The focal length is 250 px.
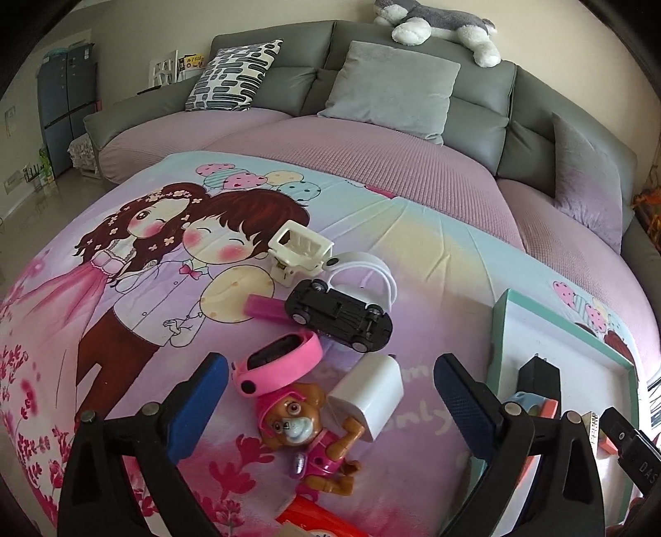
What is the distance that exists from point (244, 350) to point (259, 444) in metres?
0.070

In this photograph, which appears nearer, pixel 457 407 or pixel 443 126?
pixel 457 407

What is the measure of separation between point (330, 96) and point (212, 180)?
0.606 metres

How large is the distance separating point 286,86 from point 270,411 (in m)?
1.130

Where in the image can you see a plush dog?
(437, 24)

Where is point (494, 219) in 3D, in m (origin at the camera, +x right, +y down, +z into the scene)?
(0.308, -0.121, 0.389)

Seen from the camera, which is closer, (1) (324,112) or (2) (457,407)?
(2) (457,407)

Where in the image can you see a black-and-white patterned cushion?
(235, 74)

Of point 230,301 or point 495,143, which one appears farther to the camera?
point 495,143

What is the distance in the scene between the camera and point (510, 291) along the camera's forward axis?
0.201 meters

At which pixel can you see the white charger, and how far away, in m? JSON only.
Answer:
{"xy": [369, 394], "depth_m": 0.127}

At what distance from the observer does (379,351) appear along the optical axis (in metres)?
0.188

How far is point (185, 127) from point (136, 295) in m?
0.772

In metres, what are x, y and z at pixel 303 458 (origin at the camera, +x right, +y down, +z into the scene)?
(-0.014, 0.093, 0.112)

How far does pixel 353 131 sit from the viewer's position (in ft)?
1.923

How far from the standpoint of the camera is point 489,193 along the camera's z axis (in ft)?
1.532

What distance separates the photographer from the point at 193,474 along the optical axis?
11.0 centimetres

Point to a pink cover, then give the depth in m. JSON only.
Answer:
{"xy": [372, 161], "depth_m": 0.456}

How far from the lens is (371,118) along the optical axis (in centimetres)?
64.7

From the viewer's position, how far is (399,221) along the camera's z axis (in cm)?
30.3

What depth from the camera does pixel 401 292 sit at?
22.8 centimetres
